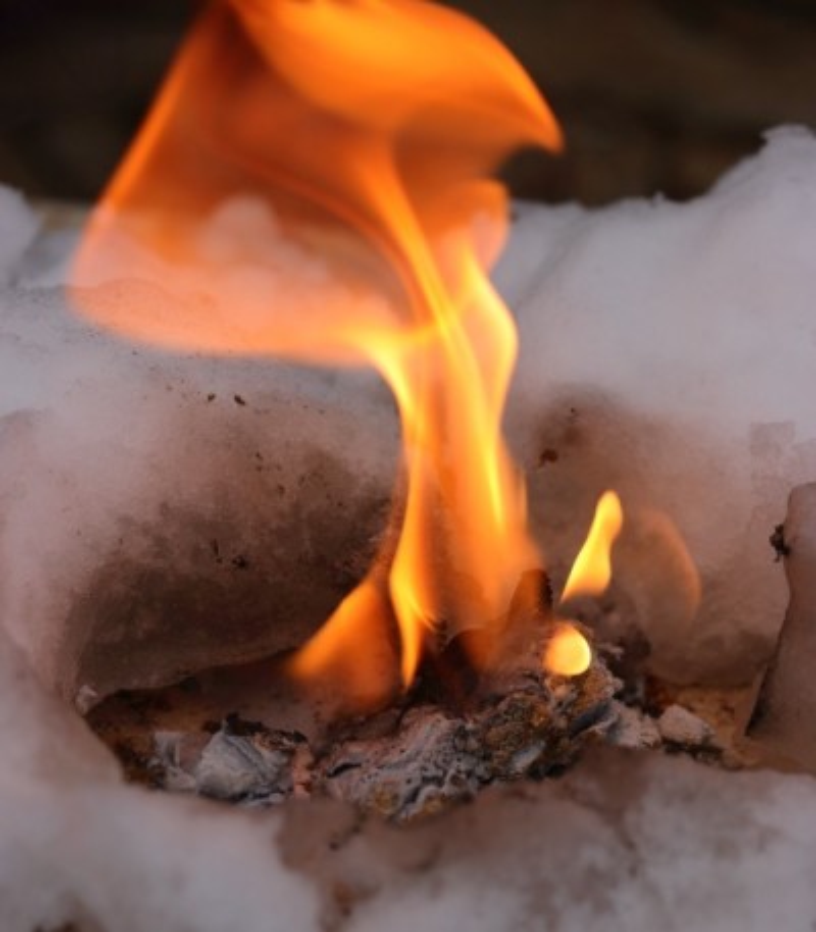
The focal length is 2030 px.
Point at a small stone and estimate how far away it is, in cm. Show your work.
Pixel: (684, 729)
Endpoints: (659, 718), (712, 741)
Size in pixels = sqrt((712 - 659)**2 + (741 - 718)**2) = 58 px
Real size ~ 1.5 cm
Distance from the camera = focal length * real size / size in pixels = 2030 * 1.5 / 58 = 52.5 cm
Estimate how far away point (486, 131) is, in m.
0.68
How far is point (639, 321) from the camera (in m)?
0.60
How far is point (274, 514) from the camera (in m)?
0.55
